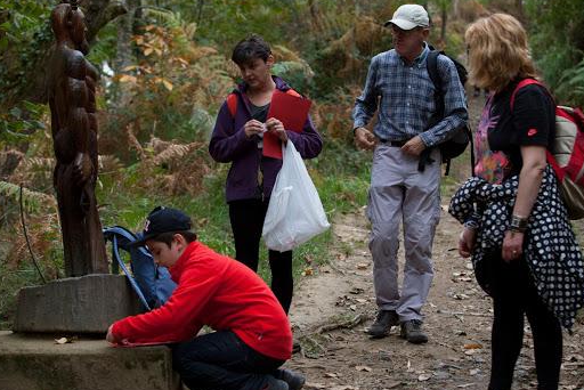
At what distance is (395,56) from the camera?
579 centimetres

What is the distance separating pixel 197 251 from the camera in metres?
4.12

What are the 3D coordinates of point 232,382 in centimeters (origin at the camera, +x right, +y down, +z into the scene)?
(-31, 98, 422)

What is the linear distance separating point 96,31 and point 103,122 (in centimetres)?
341

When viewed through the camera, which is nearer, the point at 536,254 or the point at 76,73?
the point at 536,254

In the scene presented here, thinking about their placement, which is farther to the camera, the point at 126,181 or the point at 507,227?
the point at 126,181

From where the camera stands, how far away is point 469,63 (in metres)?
4.06

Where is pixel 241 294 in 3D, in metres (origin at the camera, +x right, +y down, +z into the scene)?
(-0.26, 0.52, 4.18)

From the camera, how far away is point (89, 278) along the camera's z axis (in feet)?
14.7

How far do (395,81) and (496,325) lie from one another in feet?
7.22

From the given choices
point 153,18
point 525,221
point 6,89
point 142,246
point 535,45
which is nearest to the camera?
point 525,221

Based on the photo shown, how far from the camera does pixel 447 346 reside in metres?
5.78

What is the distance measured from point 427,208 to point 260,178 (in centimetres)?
129

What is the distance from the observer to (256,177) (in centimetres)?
522

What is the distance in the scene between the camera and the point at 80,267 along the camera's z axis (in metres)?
4.63

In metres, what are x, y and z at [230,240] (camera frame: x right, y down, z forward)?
(-0.63, 0.46, 8.34)

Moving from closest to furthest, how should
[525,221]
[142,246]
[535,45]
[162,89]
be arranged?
1. [525,221]
2. [142,246]
3. [162,89]
4. [535,45]

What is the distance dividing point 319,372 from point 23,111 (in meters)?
4.39

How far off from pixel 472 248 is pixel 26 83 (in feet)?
18.0

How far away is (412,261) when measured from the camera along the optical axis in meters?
5.78

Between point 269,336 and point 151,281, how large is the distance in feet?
2.73

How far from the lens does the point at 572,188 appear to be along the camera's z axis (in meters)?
3.88

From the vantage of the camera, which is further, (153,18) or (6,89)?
(153,18)
